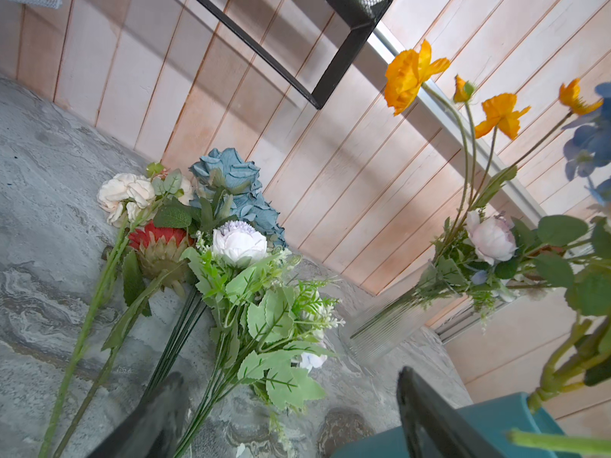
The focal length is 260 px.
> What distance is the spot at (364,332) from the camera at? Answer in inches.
17.5 inches.
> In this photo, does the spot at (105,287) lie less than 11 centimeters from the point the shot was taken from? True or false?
False.
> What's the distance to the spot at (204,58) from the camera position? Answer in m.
0.428 meters.
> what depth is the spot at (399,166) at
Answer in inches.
22.2 inches.
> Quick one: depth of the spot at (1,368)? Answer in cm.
17.8 centimeters.
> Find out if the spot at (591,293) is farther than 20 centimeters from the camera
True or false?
True.
